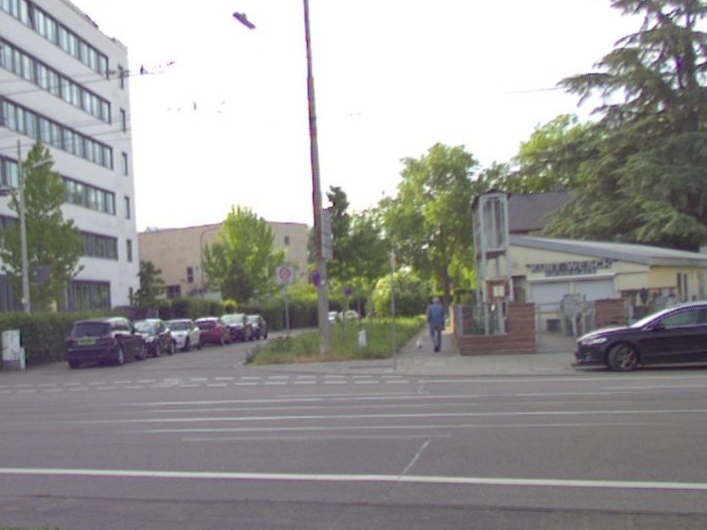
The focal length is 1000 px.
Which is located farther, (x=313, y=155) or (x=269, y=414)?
(x=313, y=155)

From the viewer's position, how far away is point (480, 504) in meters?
9.27

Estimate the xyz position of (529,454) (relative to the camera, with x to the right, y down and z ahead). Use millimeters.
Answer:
(1882, 2059, 11853)

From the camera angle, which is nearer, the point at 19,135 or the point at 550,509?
the point at 550,509

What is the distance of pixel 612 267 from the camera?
146 feet

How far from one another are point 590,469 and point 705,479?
3.51 feet

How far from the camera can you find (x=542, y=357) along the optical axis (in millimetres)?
29605

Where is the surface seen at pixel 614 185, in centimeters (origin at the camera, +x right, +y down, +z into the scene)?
(1922, -575, 8481)

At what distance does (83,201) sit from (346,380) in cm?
4181

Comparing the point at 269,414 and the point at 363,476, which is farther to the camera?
the point at 269,414

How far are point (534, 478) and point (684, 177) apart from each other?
2684 inches

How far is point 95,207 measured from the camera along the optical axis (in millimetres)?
64968

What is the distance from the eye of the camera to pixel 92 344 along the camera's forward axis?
3226cm

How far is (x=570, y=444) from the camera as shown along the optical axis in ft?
41.1

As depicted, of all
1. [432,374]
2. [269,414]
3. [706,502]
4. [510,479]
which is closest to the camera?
[706,502]

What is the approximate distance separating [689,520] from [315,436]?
21.0ft

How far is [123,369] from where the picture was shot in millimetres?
32898

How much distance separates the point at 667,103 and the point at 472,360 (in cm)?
5509

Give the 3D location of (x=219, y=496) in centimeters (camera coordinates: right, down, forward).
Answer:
(-129, 220, 972)

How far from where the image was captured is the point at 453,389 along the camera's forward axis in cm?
2123

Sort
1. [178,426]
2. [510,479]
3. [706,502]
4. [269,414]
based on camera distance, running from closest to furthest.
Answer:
[706,502] < [510,479] < [178,426] < [269,414]

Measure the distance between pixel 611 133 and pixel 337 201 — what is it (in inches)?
1816

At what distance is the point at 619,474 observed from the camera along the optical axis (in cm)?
1067
